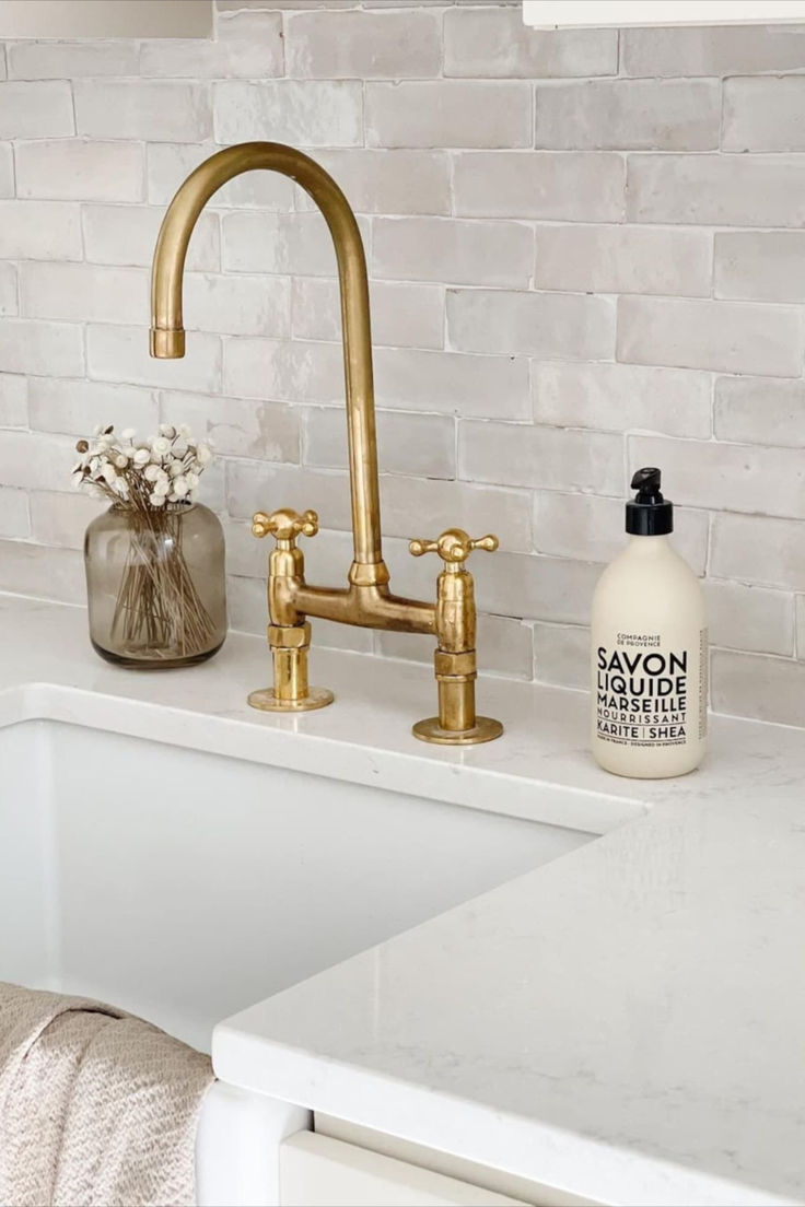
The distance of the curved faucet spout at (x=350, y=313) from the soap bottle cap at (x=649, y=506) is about 0.27 m.
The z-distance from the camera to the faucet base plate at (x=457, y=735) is 1.82 m.
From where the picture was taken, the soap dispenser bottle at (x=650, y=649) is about 1.71 m away.
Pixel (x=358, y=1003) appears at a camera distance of 1.44 m.
